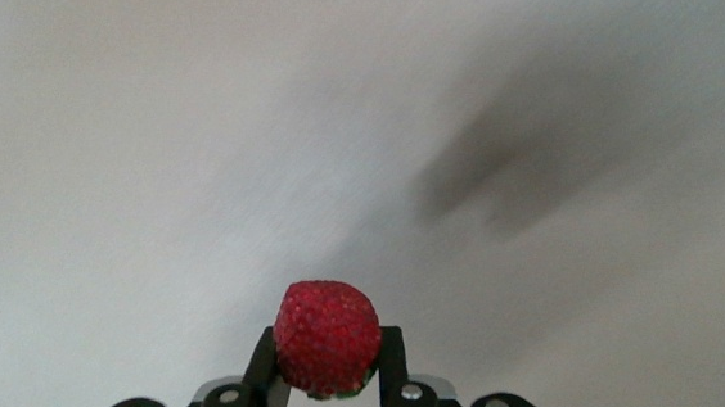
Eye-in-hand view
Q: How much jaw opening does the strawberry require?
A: 0.031 m.
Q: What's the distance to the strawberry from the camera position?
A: 0.138 m.
